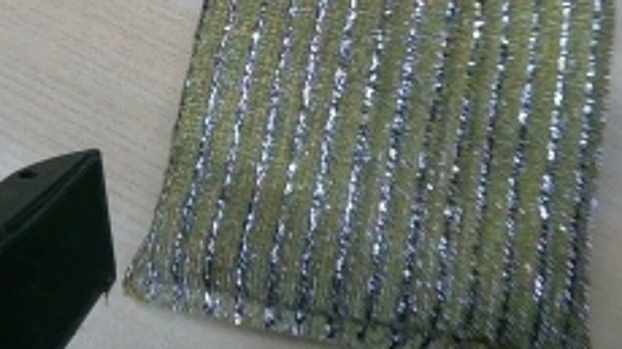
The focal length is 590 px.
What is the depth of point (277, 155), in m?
0.129
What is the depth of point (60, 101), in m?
0.132
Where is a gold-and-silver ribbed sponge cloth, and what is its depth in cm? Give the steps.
Location: (374, 220)
Edge pixels: (196, 40), (604, 91)
Span in the image = sqrt((604 - 196)^2 + (91 - 40)^2) = 411 px
True span ≈ 9.2 cm
Distance = focal length * true span / span in the image = 590 * 9.2 / 411 = 13.2 cm
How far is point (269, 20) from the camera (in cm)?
13.3
